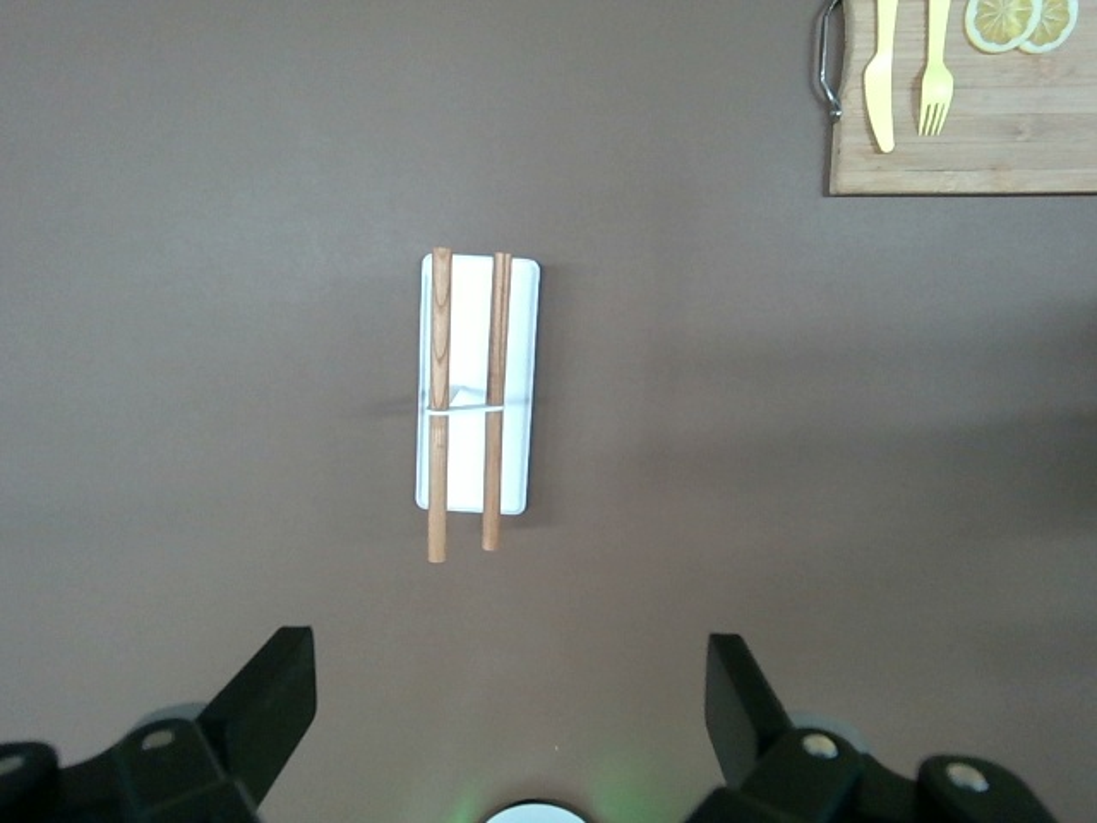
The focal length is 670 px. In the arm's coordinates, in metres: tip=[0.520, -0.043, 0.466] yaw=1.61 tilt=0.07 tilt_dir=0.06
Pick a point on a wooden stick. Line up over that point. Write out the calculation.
Wooden stick: at (501, 273)
Going straight down, the gripper lands at: (542, 407)
Gap right in the picture ≈ -0.026 m
Gap up in the picture ≈ 0.117 m
Picture right, in the arm's axes = (cos(yaw), sin(yaw)) = (cos(1.61), sin(1.61)) = (-0.039, 0.999)
Picture up, in the arm's axes = (-sin(yaw), cos(yaw)) = (-0.999, -0.039)
Move = gap right × picture right + gap up × picture up = -0.026 × (-0.039, 0.999) + 0.117 × (-0.999, -0.039) = (-0.116, -0.031) m
Target = tip + move = (0.520, -0.043) + (-0.116, -0.031) = (0.404, -0.074) m
Length of the move = √((-0.116)² + (-0.031)²) = 0.120 m
Already lined up (within 0.02 m)? 0.120 ≥ 0.02, so no
